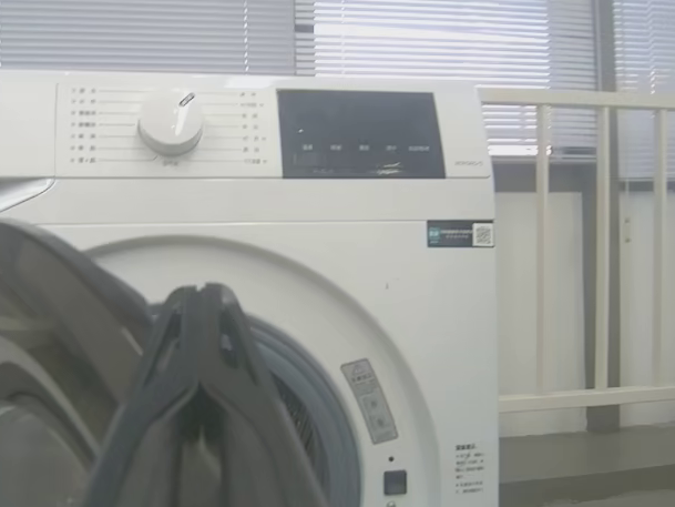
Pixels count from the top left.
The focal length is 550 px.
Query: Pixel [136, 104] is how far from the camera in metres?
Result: 0.427
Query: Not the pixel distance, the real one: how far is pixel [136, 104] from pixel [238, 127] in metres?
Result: 0.088
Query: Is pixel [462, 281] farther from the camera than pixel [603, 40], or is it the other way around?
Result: pixel [603, 40]
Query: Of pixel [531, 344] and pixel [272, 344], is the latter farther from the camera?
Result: No
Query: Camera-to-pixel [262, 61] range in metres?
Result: 1.232
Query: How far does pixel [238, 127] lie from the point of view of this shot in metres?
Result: 0.461
